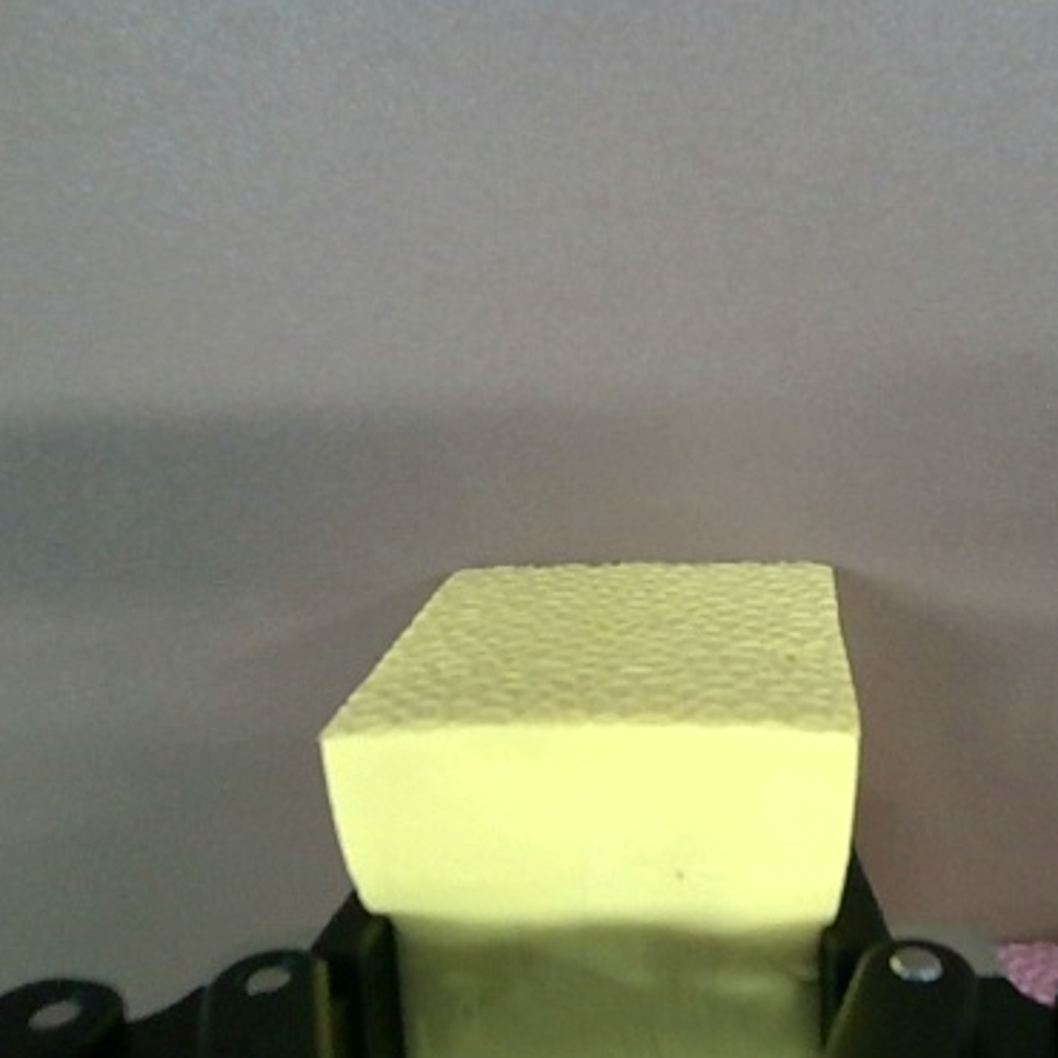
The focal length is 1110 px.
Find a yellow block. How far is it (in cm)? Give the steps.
Pixel: (590, 770)
Endpoints: (344, 852), (847, 852)
Apparent size = 847 - 344 = 503 px
Physical size ≈ 5.6 cm
Distance from the camera = focal length * physical size / apparent size = 1110 * 5.6 / 503 = 12.4 cm
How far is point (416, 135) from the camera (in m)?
0.165
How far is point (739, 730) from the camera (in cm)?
11.6
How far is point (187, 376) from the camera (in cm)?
17.6
